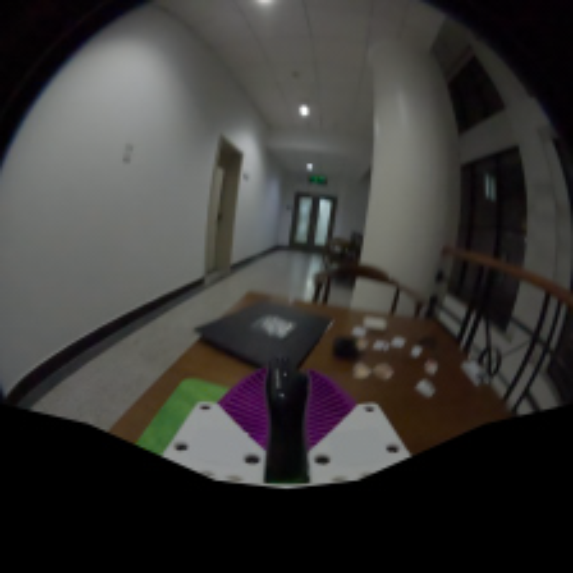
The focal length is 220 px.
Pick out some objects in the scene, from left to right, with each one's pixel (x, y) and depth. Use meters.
1. green mat: [175, 413], 0.237 m
2. black laptop: [259, 333], 0.472 m
3. glass double door: [313, 216], 6.709 m
4. green exit sign: [318, 180], 6.347 m
5. black round object: [344, 346], 0.435 m
6. wooden chair: [346, 272], 1.354 m
7. beige round piece: [361, 369], 0.404 m
8. small white block: [377, 323], 0.600 m
9. beige round piece: [384, 372], 0.396 m
10. small white block: [423, 387], 0.343 m
11. beige round piece: [431, 367], 0.411 m

